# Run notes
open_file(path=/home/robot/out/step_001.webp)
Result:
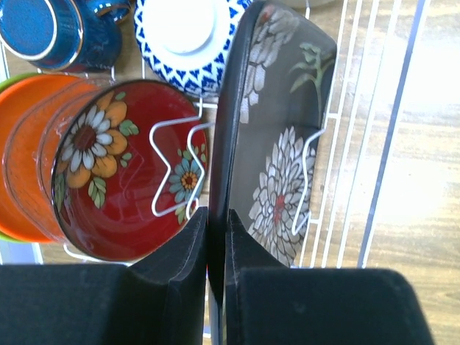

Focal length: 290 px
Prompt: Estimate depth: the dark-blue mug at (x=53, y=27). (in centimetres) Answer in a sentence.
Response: It's roughly 20.2 cm from the lens.

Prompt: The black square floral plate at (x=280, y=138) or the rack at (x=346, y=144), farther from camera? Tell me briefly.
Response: Looks like the rack.

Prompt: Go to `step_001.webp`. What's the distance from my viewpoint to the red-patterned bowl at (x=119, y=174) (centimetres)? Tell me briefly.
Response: Roughly 23.9 cm.

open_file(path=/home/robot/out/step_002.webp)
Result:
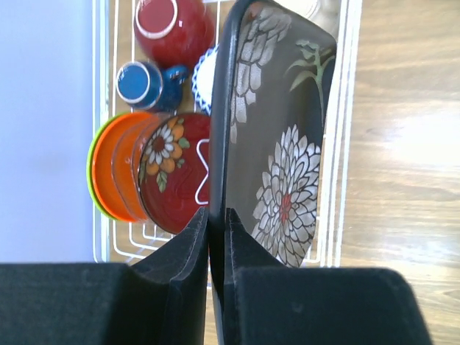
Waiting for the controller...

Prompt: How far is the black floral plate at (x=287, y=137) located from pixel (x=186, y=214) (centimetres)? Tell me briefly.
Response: Just about 20.3 cm.

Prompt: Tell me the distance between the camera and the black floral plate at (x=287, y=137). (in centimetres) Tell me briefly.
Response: Looks like 21.4 cm.

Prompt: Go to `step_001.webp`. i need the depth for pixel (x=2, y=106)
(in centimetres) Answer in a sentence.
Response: Pixel (x=2, y=106) sits about 20.6 cm away.

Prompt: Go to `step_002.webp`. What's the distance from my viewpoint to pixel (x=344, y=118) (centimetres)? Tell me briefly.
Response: Estimated at 39.3 cm.

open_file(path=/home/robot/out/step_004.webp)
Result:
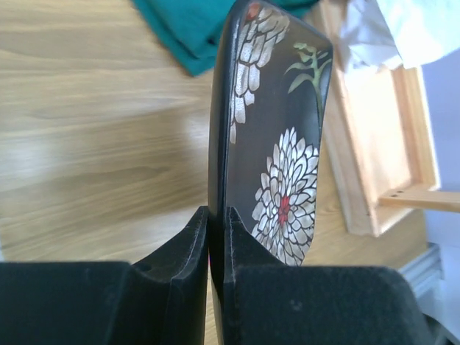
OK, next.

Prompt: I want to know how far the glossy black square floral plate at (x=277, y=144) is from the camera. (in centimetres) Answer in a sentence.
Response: Its depth is about 20.2 cm.

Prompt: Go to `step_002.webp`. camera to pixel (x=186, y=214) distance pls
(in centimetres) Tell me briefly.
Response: Roughly 37.3 cm from the viewpoint.

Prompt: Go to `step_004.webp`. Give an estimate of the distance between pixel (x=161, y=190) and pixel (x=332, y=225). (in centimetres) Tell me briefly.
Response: roughly 30.9 cm

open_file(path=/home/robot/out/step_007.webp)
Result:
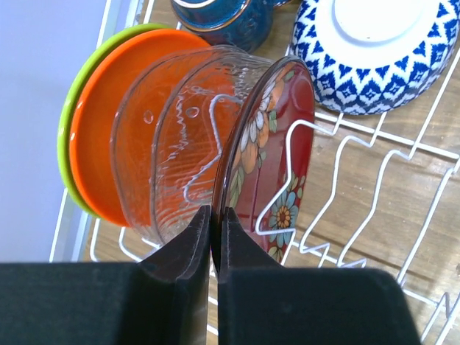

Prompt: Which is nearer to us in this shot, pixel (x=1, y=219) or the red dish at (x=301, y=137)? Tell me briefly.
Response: The red dish at (x=301, y=137).

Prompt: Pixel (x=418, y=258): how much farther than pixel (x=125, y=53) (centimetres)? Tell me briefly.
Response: Looks like 7.2 cm.

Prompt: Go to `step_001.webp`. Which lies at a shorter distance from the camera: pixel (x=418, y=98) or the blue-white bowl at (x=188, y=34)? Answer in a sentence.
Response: The blue-white bowl at (x=188, y=34) is nearer the lens.

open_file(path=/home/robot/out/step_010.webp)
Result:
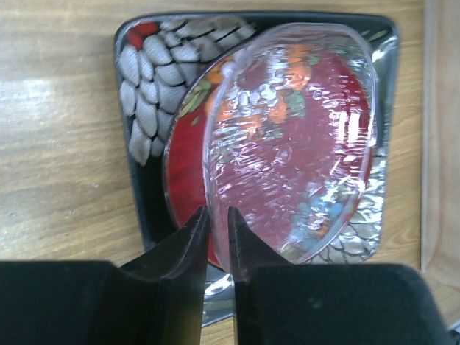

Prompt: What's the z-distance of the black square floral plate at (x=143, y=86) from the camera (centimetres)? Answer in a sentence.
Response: That's 14.7 cm.

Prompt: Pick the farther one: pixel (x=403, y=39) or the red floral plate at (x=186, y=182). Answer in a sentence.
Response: Pixel (x=403, y=39) is further.

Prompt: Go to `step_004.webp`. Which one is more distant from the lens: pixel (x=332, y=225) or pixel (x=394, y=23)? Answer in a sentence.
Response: Pixel (x=332, y=225) is further.

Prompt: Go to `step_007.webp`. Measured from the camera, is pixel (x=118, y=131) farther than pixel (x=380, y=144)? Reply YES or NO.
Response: NO

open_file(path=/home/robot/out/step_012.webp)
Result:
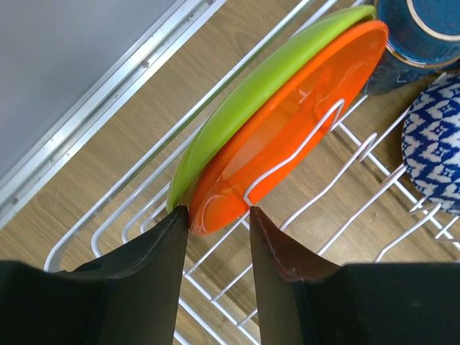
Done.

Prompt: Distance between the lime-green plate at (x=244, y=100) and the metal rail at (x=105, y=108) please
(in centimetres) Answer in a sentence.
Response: It's about 20.6 cm.

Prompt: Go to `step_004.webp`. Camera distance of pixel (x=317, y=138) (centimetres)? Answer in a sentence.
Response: It's about 25.2 cm away.

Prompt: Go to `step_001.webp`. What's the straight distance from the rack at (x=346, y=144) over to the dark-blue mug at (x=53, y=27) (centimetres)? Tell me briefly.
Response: Close to 27.3 cm.

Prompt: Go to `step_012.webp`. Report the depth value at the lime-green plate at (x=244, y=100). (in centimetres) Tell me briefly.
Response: About 10.2 cm from the camera.

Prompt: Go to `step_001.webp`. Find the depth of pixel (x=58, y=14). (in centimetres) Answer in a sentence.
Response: That's 20.1 cm.

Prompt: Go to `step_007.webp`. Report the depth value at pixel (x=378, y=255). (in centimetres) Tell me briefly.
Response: About 25.0 cm from the camera.

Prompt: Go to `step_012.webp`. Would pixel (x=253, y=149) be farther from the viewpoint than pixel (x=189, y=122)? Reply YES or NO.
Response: NO

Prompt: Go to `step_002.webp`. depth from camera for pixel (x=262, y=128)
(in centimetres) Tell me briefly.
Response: Roughly 18.0 cm from the viewpoint.

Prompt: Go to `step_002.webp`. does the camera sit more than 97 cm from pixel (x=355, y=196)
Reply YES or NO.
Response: NO

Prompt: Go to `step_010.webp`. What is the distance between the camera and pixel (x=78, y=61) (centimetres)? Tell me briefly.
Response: About 15.3 cm.

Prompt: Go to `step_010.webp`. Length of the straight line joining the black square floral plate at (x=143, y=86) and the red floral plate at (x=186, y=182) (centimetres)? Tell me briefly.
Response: About 5.5 cm.

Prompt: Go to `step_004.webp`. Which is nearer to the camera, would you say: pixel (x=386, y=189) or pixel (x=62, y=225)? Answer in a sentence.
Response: The closer one is pixel (x=62, y=225).

